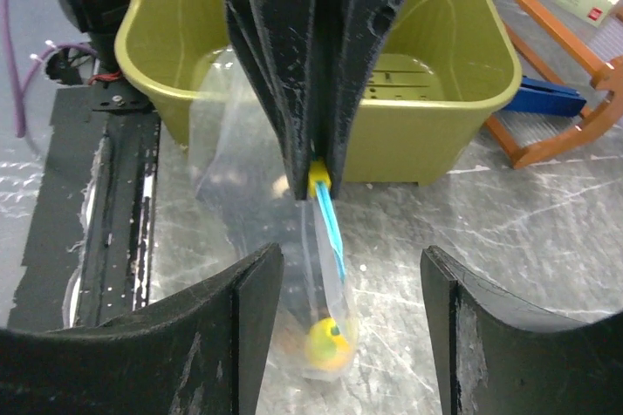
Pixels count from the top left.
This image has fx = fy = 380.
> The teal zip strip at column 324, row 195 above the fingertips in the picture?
yes
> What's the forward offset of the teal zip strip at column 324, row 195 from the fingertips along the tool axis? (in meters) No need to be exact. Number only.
0.02
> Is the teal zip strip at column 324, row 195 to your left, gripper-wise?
yes
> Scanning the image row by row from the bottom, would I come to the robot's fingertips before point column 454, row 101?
yes
